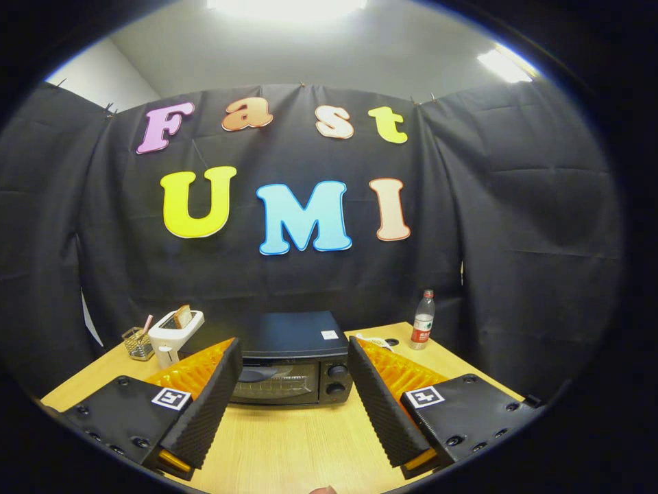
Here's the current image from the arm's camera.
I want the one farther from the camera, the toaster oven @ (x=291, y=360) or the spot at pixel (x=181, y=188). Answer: the spot at pixel (x=181, y=188)
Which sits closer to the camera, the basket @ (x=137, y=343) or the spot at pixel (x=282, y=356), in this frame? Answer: the spot at pixel (x=282, y=356)
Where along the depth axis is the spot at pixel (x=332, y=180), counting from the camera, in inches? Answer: 34.8 inches
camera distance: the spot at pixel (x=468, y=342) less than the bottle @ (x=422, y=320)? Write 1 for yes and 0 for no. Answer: 0
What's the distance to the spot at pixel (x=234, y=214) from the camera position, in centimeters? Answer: 77.6 centimeters
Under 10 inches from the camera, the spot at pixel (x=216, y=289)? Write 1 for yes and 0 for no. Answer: 0
